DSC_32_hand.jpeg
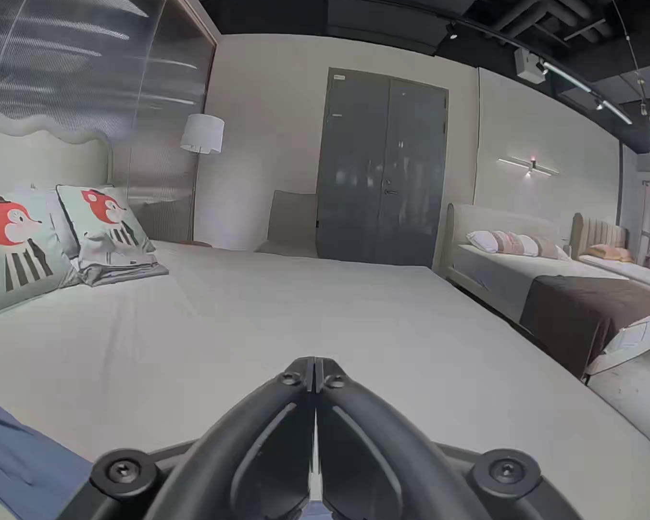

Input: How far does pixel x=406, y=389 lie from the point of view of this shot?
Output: Approx. 46 centimeters
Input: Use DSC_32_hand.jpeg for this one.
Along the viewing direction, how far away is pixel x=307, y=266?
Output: Approx. 125 centimeters
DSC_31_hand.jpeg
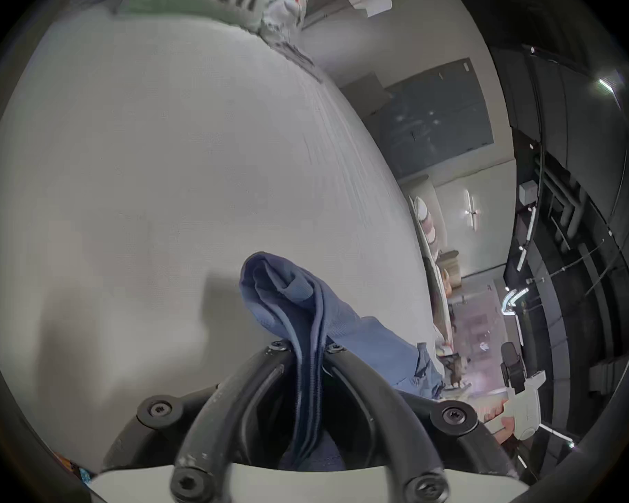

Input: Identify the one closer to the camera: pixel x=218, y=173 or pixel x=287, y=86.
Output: Pixel x=218, y=173
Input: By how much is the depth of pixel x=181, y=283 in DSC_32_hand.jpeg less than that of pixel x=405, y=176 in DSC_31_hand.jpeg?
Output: 208 centimeters
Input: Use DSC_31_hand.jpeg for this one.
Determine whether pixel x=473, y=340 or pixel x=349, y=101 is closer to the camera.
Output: Pixel x=349, y=101
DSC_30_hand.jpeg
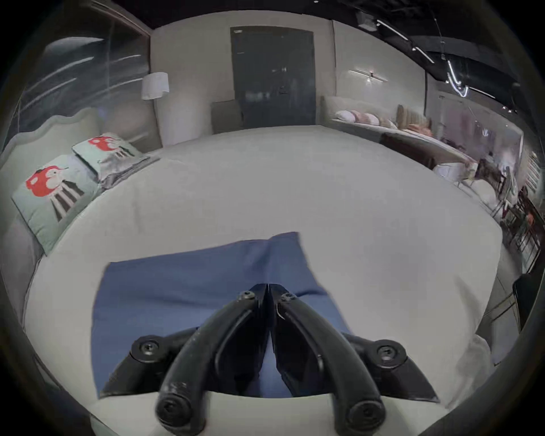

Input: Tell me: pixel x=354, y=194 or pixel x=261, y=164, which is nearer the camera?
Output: Pixel x=354, y=194
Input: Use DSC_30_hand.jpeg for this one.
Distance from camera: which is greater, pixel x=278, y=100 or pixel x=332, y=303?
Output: Pixel x=278, y=100
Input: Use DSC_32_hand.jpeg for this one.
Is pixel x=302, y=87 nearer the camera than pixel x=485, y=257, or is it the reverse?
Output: Pixel x=485, y=257
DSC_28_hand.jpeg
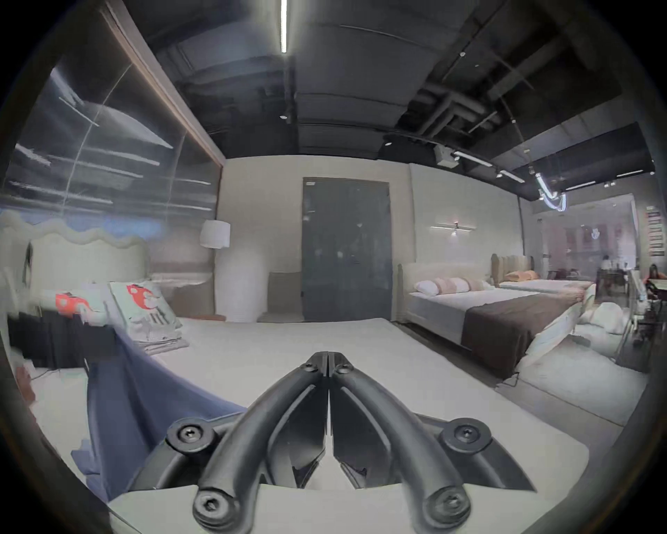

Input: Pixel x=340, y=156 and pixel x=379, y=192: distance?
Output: Approx. 89 centimeters
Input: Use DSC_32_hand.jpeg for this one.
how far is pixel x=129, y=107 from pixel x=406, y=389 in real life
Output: Approx. 223 centimeters
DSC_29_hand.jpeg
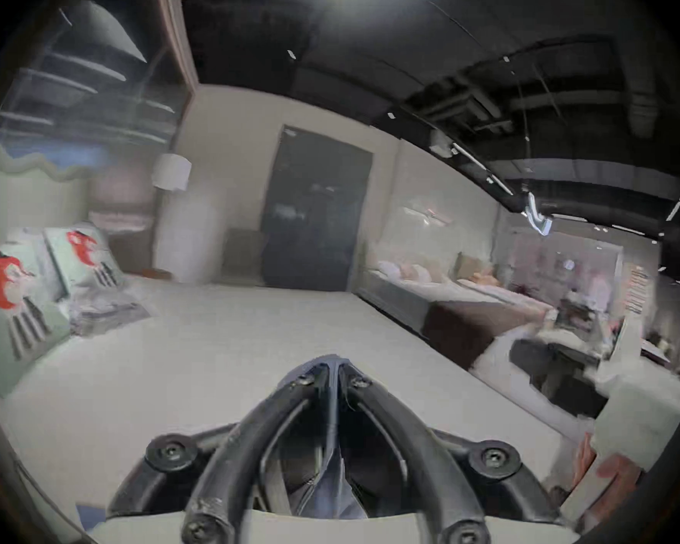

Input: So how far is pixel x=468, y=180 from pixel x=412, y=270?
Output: Approx. 276 centimeters
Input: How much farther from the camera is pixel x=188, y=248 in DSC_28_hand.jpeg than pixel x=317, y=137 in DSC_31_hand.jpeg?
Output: 165 centimeters
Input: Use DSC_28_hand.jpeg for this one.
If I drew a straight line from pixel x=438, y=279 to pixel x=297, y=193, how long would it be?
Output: Approx. 250 centimeters
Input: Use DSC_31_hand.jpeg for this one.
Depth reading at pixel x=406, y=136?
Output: Approx. 237 centimeters
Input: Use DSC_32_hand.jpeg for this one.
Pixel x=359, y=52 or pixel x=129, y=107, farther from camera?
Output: Pixel x=359, y=52
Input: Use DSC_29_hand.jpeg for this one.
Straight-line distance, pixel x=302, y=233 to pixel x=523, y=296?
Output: Approx. 512 centimeters
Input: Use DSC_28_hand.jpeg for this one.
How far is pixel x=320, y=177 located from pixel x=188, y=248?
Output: Approx. 219 centimeters
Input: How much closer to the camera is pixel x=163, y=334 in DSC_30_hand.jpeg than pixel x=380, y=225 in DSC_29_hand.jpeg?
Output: 325 centimeters
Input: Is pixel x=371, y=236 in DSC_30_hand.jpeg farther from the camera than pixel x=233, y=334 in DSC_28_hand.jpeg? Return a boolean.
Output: False
